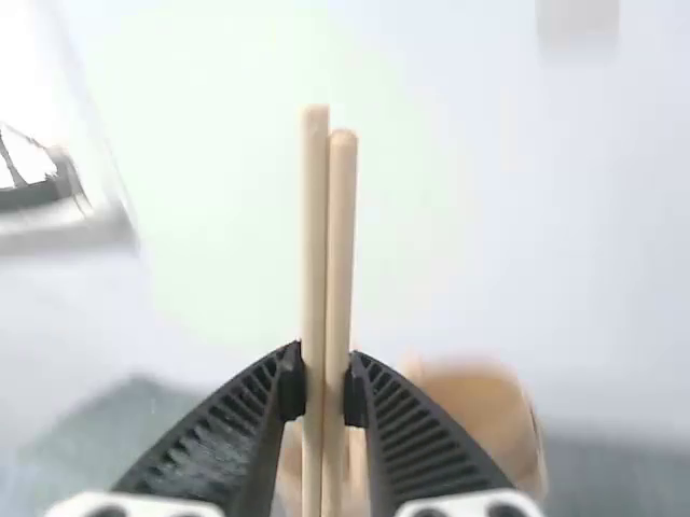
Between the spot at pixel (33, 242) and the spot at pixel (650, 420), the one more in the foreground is the spot at pixel (650, 420).
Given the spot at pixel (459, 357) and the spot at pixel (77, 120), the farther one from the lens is the spot at pixel (77, 120).
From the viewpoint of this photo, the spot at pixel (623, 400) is 495 millimeters away.
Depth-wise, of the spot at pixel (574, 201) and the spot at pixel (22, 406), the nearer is the spot at pixel (574, 201).
